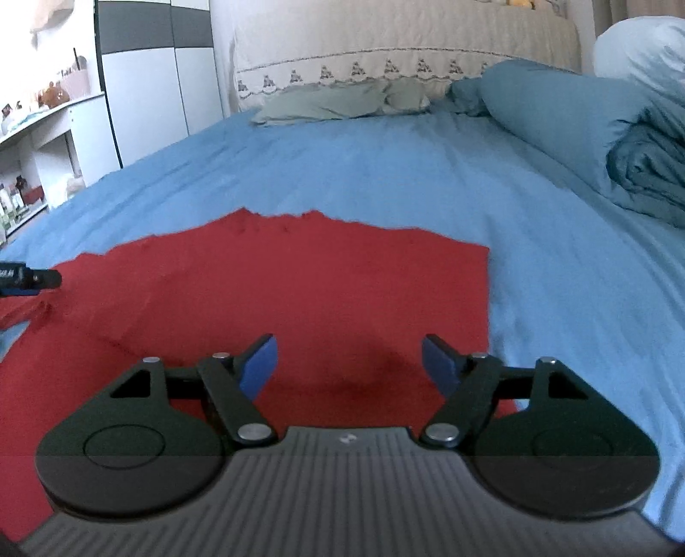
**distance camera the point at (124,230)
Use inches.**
15.7 inches

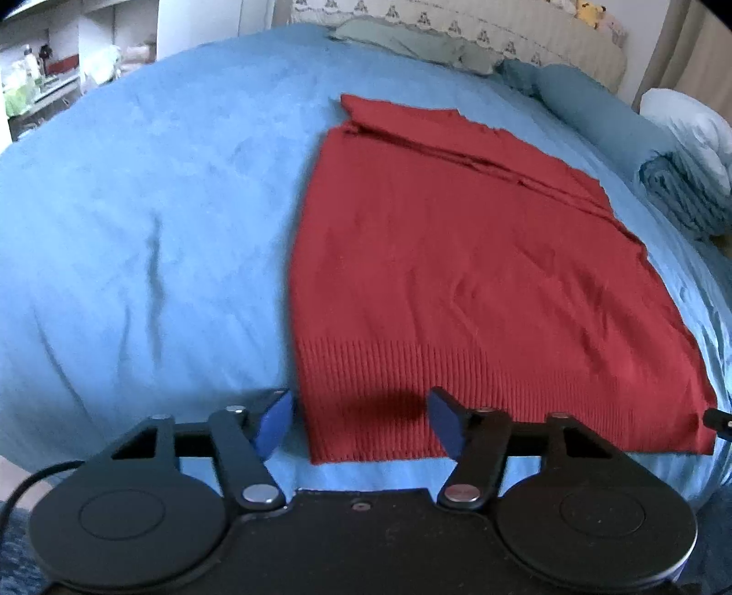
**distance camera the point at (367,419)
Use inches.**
6.1 inches

